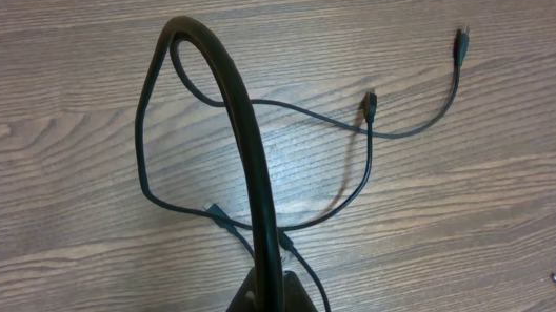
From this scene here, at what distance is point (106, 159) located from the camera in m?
0.325

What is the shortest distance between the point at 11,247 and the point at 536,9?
2.086ft

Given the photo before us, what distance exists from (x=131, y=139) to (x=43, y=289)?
0.509 feet

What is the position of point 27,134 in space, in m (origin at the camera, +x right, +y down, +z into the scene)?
(-0.234, -0.020, 0.317)

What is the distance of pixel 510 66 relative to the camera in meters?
0.411

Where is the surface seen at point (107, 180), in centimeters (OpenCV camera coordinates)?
(-16.1, 2.3, 32.3)

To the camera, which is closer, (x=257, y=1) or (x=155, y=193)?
(x=155, y=193)

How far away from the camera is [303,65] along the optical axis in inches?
14.59

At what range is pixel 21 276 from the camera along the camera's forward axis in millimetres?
299

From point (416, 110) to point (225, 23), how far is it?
0.751 ft

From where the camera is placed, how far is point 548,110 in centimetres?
41.1

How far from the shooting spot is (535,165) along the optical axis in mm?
398

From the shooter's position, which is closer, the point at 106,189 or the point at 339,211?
the point at 106,189

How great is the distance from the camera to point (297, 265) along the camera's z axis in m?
0.339

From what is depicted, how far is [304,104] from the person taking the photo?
364mm

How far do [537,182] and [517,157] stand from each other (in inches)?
1.50

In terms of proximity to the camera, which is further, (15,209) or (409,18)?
(409,18)

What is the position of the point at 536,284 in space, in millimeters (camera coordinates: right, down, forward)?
(291, 144, 376)

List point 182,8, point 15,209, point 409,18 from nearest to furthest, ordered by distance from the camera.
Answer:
point 15,209
point 182,8
point 409,18

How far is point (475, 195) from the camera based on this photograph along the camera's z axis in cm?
38.0

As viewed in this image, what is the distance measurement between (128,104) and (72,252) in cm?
14.8

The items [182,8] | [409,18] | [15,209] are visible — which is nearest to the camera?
[15,209]

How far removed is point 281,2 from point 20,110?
11.10 inches
